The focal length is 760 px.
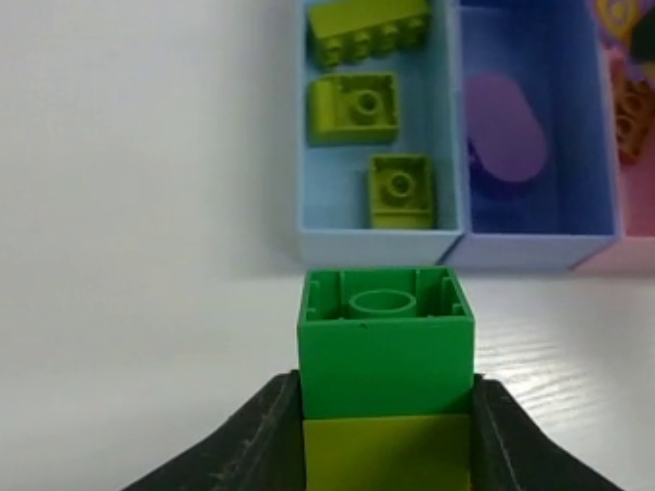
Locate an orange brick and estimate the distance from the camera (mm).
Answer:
[636,114], 420 mm

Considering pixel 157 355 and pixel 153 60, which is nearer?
pixel 157 355

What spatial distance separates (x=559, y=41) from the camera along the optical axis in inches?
16.26

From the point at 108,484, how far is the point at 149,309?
0.087 metres

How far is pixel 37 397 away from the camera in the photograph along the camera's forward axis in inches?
14.86

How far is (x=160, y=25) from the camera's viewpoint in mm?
432

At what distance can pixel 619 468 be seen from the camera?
0.379m

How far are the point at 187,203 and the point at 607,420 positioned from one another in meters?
0.251

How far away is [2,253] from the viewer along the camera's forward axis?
1.296ft

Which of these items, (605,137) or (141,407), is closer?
(605,137)

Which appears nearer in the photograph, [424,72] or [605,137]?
[605,137]

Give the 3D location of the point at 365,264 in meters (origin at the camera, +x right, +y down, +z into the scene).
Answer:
(0.020, 0.010, 0.389)

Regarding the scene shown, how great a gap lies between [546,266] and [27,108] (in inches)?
11.12

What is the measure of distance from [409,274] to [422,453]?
0.038 meters

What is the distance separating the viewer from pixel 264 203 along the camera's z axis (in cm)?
40.8

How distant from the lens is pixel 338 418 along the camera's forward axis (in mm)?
136

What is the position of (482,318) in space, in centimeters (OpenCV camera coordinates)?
(8.3, 3.9, 39.7)

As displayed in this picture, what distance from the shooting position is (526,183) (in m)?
0.389
